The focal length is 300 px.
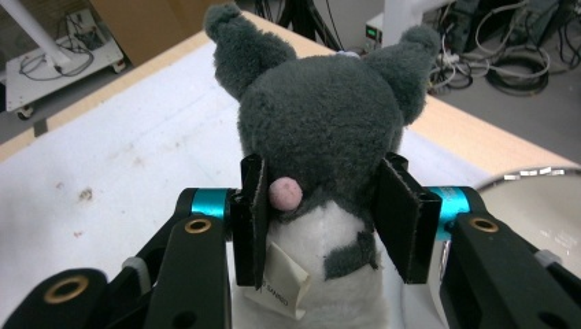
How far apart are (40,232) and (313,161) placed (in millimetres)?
405

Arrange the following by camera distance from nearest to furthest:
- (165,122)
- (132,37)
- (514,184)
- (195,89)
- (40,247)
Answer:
1. (514,184)
2. (40,247)
3. (165,122)
4. (195,89)
5. (132,37)

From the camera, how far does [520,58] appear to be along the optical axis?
1.220 m

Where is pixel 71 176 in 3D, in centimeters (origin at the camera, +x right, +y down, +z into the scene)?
(-29.2, 1.6, 39.5)

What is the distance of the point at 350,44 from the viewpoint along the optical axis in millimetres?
1552

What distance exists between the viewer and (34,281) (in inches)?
12.13

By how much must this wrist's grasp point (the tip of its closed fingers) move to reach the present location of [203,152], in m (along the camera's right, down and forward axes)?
(-0.118, -0.021, 0.263)

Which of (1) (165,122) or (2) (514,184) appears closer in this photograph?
(2) (514,184)

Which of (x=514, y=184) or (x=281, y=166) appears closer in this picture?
(x=281, y=166)

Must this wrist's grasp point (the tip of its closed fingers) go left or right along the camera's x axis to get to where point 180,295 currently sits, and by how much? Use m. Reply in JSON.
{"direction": "left", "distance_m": 0.027}

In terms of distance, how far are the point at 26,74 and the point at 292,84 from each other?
7.632ft

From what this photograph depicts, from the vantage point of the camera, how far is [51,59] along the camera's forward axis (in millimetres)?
1791

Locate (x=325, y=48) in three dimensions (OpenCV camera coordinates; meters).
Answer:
(0.055, -0.180, 0.463)

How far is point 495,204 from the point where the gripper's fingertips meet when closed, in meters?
0.156

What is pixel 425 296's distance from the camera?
22.6 cm

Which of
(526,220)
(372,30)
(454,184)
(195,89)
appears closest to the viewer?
(526,220)

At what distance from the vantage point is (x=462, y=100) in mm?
1216

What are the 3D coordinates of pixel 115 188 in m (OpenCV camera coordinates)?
(-0.216, 0.030, 0.367)

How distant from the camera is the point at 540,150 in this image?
1.031 feet

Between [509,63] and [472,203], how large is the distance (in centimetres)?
152.7

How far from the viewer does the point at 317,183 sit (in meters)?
0.087

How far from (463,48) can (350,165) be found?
1.537m

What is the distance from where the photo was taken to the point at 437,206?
0.071m

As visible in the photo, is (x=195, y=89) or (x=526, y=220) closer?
(x=526, y=220)

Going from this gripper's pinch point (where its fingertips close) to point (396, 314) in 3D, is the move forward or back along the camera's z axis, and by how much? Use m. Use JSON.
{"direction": "forward", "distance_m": 0.120}

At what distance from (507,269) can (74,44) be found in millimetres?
2314

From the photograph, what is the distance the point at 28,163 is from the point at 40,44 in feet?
5.753
